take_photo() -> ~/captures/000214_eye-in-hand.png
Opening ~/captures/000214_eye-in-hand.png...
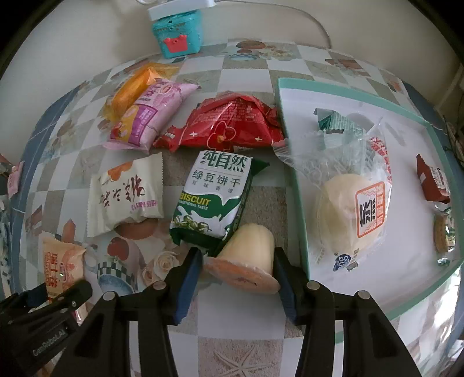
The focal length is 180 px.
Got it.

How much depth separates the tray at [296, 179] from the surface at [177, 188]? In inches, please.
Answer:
1.3
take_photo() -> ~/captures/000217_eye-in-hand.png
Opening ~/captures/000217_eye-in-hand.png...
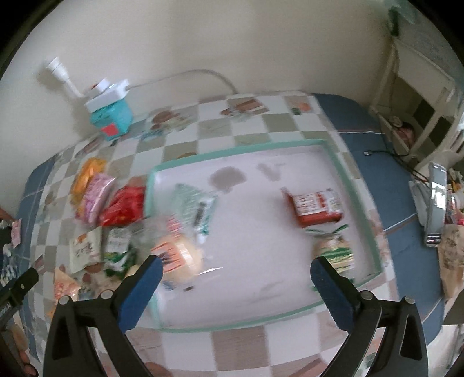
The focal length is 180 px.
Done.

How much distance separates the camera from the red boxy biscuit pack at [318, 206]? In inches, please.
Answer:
8.3
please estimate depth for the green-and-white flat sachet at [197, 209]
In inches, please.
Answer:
8.5
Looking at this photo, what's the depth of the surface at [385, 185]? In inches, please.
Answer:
10.0
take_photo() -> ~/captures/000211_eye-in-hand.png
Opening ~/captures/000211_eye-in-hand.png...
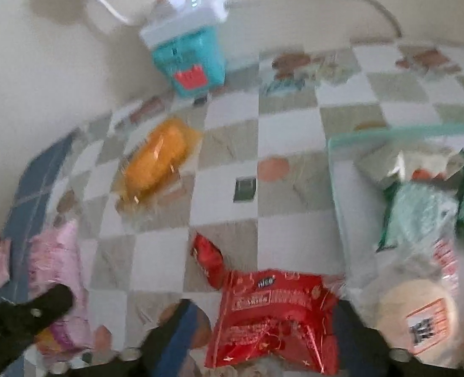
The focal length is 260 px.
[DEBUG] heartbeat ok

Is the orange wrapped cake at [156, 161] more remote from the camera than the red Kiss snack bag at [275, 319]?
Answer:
Yes
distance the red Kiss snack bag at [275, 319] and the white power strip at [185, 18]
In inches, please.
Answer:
12.6
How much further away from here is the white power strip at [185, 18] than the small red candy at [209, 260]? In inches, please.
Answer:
2.7
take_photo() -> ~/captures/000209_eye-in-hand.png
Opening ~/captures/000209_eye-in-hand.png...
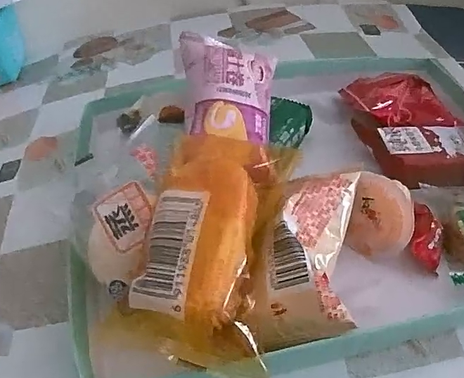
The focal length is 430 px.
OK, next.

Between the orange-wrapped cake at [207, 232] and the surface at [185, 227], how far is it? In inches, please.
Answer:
0.3
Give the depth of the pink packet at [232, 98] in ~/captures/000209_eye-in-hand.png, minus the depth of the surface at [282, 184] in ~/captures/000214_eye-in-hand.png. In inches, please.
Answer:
3.7
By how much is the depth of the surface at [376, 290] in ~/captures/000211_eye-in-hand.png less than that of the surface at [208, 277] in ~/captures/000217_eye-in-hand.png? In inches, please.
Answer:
3.8
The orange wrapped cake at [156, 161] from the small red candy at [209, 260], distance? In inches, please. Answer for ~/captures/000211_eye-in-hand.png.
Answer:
4.7
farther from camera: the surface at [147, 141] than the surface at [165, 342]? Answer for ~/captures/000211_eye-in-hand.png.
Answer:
Yes
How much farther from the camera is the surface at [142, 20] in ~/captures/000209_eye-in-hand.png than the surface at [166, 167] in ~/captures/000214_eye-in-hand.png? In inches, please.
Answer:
13.8
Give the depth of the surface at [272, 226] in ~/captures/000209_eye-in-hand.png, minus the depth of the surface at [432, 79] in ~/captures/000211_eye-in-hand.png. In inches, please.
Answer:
-1.4
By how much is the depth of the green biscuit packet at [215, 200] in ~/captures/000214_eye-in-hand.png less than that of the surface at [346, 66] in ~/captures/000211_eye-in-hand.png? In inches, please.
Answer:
6.8
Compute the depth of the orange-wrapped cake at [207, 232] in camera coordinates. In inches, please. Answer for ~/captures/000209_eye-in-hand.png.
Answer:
6.4
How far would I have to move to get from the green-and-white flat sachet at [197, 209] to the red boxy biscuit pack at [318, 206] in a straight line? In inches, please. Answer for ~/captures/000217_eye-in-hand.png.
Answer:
6.0
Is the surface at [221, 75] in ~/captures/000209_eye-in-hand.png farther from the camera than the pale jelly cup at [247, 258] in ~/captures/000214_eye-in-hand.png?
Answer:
Yes
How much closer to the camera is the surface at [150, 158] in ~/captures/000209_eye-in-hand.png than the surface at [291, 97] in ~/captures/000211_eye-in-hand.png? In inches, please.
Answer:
2.6
